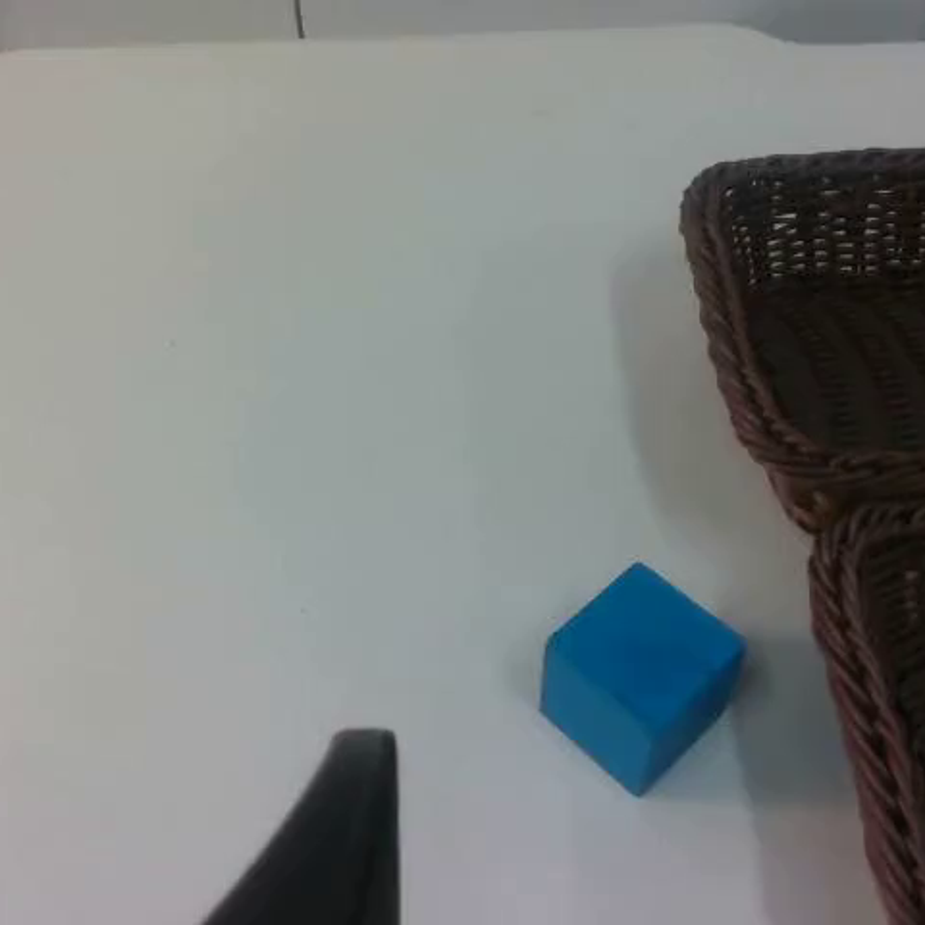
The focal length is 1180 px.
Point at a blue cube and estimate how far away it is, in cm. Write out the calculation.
Position in the image: (640, 671)
Endpoints: (574, 741), (699, 605)
Size in pixels = √((699 − 574)² + (741 − 605)²) = 185 px
Physical size ≈ 6.7 cm
Distance = focal length × physical size / size in pixels = 1180 × 6.7 / 185 = 42.7 cm
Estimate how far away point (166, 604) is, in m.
0.476
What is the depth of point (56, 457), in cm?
52.8
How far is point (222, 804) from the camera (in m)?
0.420
